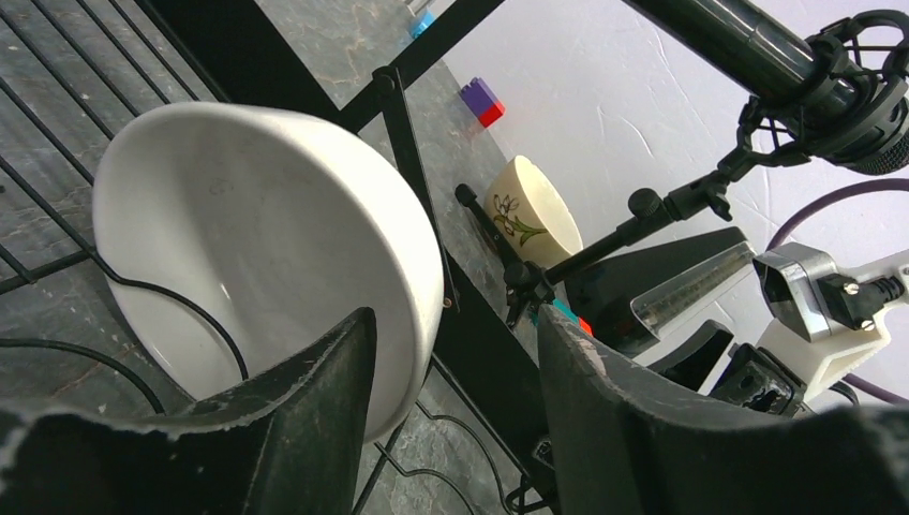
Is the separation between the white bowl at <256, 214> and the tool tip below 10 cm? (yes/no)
Yes.
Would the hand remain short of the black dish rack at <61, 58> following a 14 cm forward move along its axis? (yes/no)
No.
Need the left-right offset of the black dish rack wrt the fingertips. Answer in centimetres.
left 16.6
